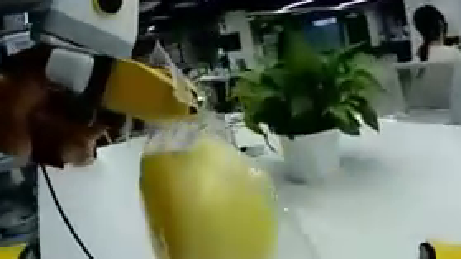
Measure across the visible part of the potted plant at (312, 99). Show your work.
True size ≈ 28.4 cm
Edge pixels: (276, 135), (361, 53)
Apparent size = √((361 - 276)² + (135 - 53)²) = 118 px
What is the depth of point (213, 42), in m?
5.90
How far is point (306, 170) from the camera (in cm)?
79.9
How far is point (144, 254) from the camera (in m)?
0.60
